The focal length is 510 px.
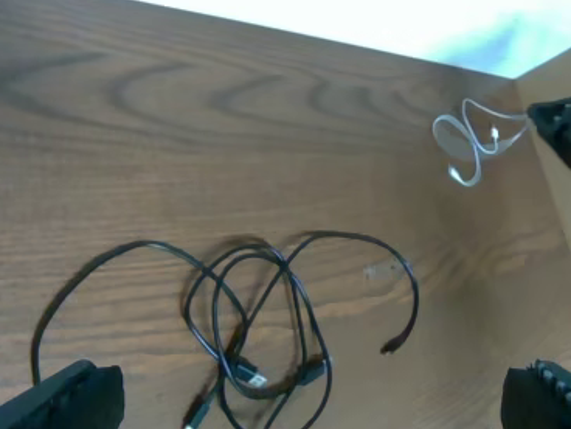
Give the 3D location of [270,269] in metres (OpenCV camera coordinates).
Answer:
(-0.014, 0.055, 0.506)

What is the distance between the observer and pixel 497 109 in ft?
2.921

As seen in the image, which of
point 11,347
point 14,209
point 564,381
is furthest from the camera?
point 14,209

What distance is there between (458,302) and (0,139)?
21.74 inches

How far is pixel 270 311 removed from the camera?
0.492m

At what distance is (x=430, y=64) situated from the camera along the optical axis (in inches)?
31.46

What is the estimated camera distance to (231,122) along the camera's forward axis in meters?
0.529

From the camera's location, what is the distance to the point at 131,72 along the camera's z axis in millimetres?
478

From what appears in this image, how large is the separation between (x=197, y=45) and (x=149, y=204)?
0.188m

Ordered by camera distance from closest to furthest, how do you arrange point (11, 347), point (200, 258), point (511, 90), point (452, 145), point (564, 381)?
point (564, 381), point (11, 347), point (200, 258), point (452, 145), point (511, 90)

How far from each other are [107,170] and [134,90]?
0.085 m

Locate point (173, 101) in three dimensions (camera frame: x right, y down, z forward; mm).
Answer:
(-108, -109, 495)

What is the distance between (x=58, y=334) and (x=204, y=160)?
0.665ft

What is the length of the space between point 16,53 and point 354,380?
0.434m

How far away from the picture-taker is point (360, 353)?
54.2 centimetres

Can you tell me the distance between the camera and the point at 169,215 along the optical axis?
1.508ft

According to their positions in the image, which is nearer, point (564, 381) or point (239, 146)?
point (564, 381)

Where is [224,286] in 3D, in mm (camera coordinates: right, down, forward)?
(-55, 66, 467)

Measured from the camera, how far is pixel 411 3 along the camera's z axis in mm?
625

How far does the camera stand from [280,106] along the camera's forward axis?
0.576m

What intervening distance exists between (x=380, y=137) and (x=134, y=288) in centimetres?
38.8

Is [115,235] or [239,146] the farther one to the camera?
[239,146]

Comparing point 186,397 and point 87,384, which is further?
point 186,397
